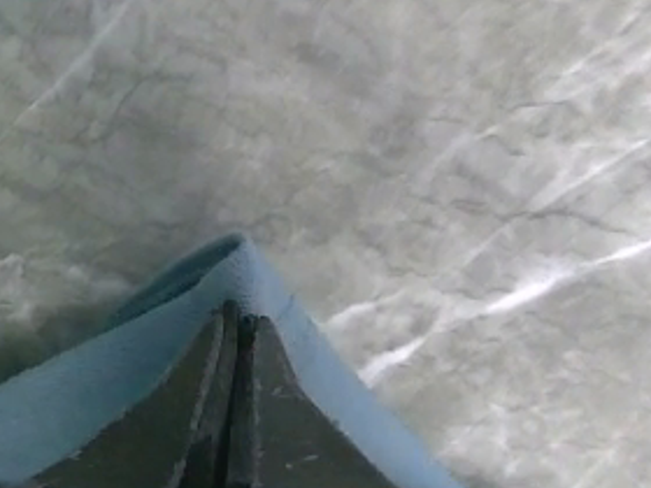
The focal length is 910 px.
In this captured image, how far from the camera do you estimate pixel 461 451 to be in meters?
0.226

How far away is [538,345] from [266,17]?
0.348ft

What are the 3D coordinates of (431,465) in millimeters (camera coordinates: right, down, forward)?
(25, 54, 222)

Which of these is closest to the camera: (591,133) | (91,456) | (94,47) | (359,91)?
(91,456)

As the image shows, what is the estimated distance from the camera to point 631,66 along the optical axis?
21.8cm

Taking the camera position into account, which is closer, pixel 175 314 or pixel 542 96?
pixel 175 314

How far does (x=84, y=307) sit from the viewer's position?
0.179 meters

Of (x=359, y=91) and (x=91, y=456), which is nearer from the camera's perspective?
(x=91, y=456)

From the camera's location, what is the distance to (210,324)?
0.136 m

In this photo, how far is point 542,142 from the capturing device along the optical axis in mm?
213

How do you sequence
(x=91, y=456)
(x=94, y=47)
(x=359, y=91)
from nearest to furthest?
(x=91, y=456) < (x=94, y=47) < (x=359, y=91)

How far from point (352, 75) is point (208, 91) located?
0.031m

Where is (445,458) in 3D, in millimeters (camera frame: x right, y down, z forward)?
(29, 52, 224)

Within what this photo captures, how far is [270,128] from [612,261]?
98 millimetres

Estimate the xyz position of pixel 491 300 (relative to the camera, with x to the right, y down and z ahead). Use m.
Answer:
(0.039, 0.013, 0.218)

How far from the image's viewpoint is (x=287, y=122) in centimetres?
18.7

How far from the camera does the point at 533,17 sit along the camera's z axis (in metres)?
0.204

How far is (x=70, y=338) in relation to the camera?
179mm

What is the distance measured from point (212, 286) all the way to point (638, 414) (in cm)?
12.8

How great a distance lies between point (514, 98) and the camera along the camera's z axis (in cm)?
20.7

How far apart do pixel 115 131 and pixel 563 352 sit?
12.5 centimetres

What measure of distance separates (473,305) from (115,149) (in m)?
0.092
